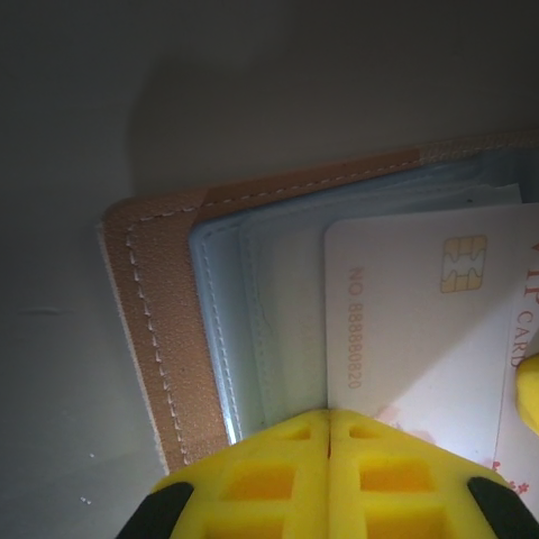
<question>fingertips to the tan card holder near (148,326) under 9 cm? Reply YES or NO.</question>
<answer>YES.</answer>
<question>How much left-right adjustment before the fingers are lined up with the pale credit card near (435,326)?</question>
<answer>Right 2.0 cm.</answer>
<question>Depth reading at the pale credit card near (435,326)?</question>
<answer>8.6 cm.</answer>
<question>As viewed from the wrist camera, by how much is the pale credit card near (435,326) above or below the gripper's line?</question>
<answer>Up 2.4 cm.</answer>
